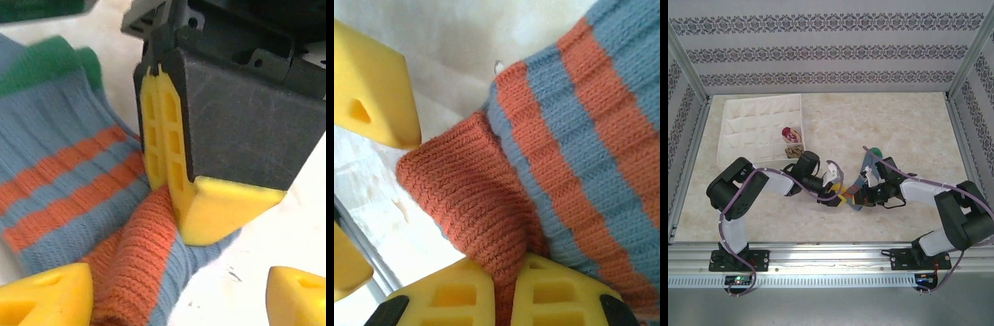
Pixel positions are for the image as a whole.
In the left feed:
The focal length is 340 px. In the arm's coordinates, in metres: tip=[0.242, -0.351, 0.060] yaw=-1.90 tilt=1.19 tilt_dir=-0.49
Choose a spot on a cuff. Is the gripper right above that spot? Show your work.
Cuff: pixel (140, 250)
Going straight down, the gripper lands at: (160, 299)
Error right in the image ~ -0.008 m
Error up in the image ~ 0.015 m
Image right, in the arm's axes = (cos(yaw), sin(yaw)) = (cos(-1.90), sin(-1.90)) = (-0.323, -0.946)
Image up, in the arm's axes = (-sin(yaw), cos(yaw)) = (0.946, -0.323)
Move = error right * image right + error up * image up = -0.008 * (-0.323, -0.946) + 0.015 * (0.946, -0.323) = (0.017, 0.003) m
Target = tip + move = (0.242, -0.351) + (0.017, 0.003) = (0.259, -0.348) m
Length of the move = sqrt(0.017**2 + 0.003**2) = 0.017 m
Lined up (within 0.02 m)? 0.017 < 0.02, so yes
